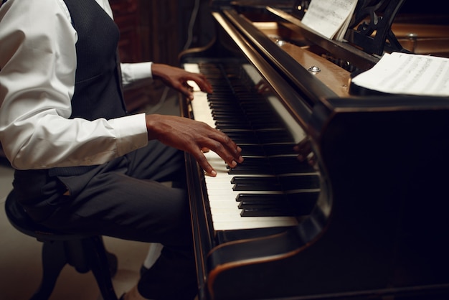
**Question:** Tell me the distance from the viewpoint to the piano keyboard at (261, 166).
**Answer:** 5.0 feet.

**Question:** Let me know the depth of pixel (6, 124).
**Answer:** 4.8 feet.

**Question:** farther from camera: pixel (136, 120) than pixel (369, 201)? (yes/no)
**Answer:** Yes.

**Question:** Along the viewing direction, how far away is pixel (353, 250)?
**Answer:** 4.0 feet.

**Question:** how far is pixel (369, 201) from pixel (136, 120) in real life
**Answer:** 1.9 feet.

